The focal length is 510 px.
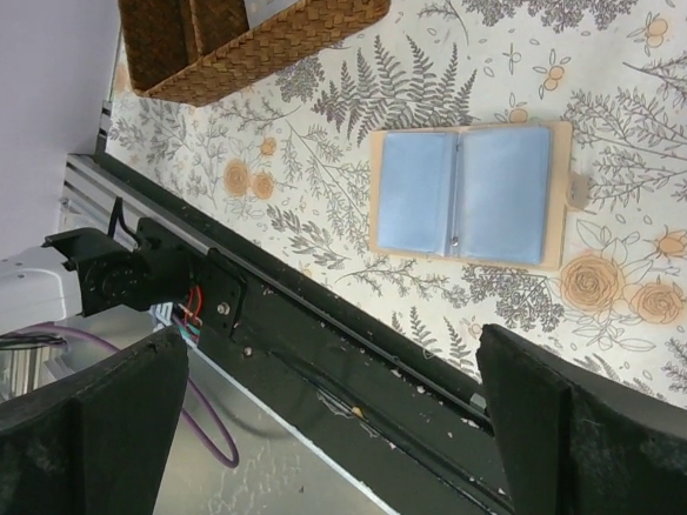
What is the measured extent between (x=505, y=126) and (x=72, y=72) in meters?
0.62

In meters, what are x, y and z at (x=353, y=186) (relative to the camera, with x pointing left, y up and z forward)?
(-0.009, 0.063, 0.457)

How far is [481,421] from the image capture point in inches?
16.14

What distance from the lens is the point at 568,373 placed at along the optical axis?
0.332 ft

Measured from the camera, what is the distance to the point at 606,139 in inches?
13.28

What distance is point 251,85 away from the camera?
519 millimetres

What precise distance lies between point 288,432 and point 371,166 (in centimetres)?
28.6

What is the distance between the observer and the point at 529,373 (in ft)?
0.36

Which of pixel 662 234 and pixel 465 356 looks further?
pixel 465 356

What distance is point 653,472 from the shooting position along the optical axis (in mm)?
67

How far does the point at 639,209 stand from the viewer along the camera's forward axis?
1.081 ft

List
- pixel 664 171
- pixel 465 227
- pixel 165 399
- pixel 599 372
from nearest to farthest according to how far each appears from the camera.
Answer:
pixel 165 399 < pixel 664 171 < pixel 599 372 < pixel 465 227

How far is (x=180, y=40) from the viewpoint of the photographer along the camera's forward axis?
1.829 ft

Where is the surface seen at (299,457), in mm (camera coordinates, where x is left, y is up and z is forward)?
(46, -207, 519)

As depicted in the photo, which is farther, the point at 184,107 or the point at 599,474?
the point at 184,107

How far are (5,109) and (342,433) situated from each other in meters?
0.60

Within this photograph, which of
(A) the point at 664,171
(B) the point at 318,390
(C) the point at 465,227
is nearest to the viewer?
(A) the point at 664,171

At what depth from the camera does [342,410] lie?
0.48 metres

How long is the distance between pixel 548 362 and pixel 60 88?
2.563 ft

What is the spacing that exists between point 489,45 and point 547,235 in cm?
14.6

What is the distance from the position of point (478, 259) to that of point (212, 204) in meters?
0.31

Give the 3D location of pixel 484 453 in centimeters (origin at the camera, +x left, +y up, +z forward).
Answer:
(-11.2, -15.7, 40.3)

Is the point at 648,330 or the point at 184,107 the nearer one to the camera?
the point at 648,330
